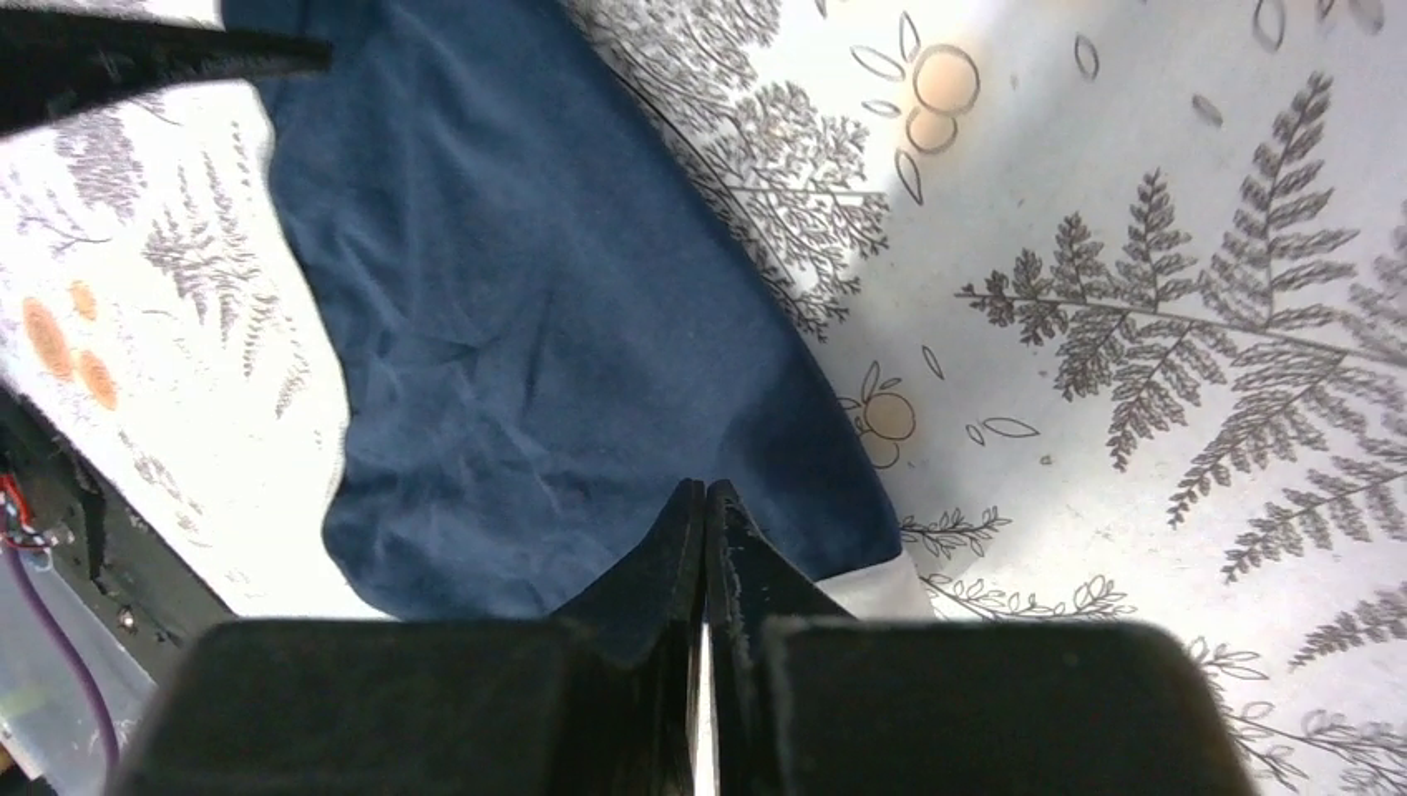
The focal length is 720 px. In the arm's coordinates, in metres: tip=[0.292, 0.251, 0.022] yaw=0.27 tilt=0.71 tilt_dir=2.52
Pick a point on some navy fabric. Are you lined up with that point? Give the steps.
Navy fabric: at (578, 365)
Going straight down, the gripper lands at: (737, 468)
Error right in the image ≈ -0.039 m
Error up in the image ≈ 0.020 m
Image right, in the arm's axes = (cos(yaw), sin(yaw)) = (cos(0.27), sin(0.27)) = (0.964, 0.267)
Image up, in the arm's axes = (-sin(yaw), cos(yaw)) = (-0.267, 0.964)
Move = error right × image right + error up × image up = -0.039 × (0.964, 0.267) + 0.020 × (-0.267, 0.964) = (-0.043, 0.009) m
New position = tip + move = (0.292, 0.251) + (-0.043, 0.009) = (0.249, 0.260) m
Length of the move = √((-0.043)² + 0.009²) = 0.044 m
Lined up (within 0.02 m)? 0.044 ≥ 0.02, so no
